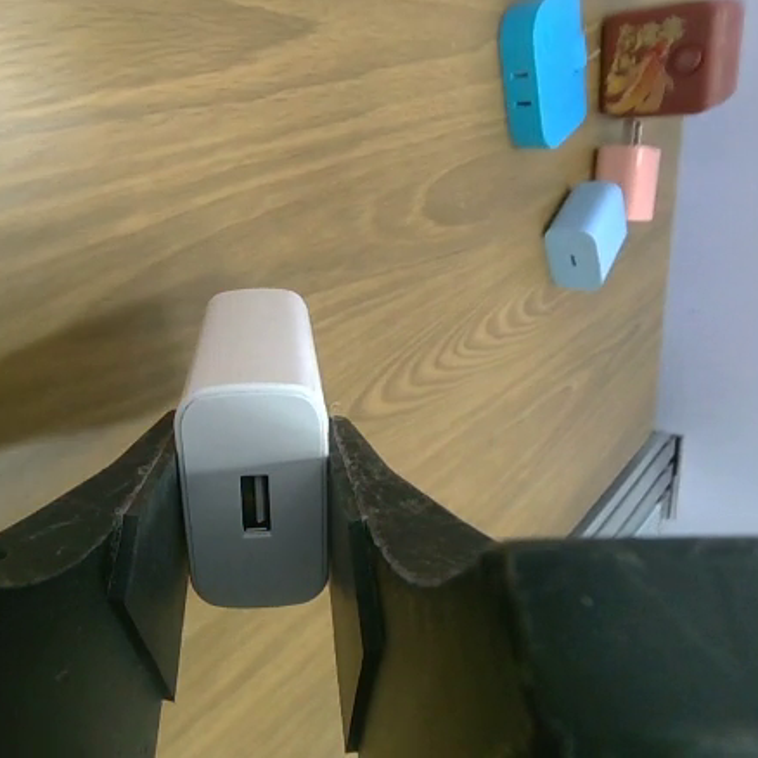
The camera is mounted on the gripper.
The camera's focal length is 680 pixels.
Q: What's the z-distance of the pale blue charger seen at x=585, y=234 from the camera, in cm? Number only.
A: 34.1
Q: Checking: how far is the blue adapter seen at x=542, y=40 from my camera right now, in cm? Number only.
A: 28.7
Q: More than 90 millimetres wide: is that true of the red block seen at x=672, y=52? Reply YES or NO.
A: NO
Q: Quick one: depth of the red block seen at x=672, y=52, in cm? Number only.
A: 35.0
